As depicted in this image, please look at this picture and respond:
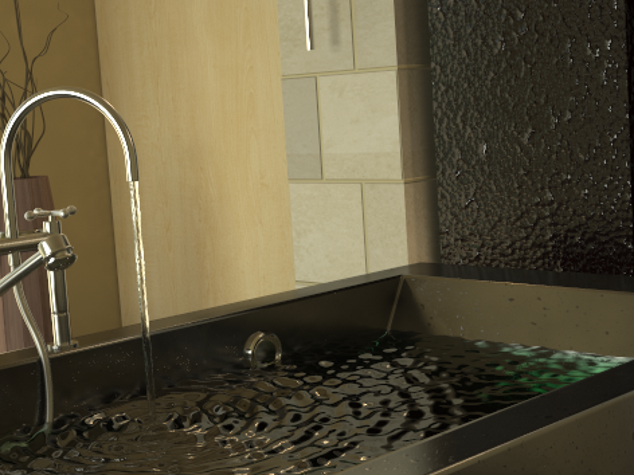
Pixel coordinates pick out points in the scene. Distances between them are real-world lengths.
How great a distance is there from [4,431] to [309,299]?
0.74 metres

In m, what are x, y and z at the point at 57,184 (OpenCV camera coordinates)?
(-1.01, -0.21, 4.63)

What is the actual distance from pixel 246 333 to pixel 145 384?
10.2 inches

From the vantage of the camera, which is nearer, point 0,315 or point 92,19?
point 0,315

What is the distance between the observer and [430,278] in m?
2.66

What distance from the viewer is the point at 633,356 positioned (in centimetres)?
225

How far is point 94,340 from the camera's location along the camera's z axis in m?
2.18

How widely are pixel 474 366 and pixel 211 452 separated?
647 millimetres

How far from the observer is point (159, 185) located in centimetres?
457

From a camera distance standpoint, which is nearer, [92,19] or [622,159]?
[622,159]

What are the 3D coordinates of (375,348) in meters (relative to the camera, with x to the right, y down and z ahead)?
(0.12, 0.23, 2.49)

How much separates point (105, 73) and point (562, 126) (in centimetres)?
236

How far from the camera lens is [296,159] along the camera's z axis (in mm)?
3543

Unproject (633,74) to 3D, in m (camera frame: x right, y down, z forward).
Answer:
(0.74, -0.38, 2.76)

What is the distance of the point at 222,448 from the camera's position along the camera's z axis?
182cm

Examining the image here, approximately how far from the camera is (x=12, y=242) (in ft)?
6.72

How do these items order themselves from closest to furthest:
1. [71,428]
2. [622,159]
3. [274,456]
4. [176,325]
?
[274,456]
[71,428]
[176,325]
[622,159]

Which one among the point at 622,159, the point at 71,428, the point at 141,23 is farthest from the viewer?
the point at 141,23

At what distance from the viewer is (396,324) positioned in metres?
2.68

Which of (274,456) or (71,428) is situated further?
(71,428)

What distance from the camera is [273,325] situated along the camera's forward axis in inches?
96.1

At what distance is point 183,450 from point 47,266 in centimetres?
36

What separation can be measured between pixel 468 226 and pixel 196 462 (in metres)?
1.51
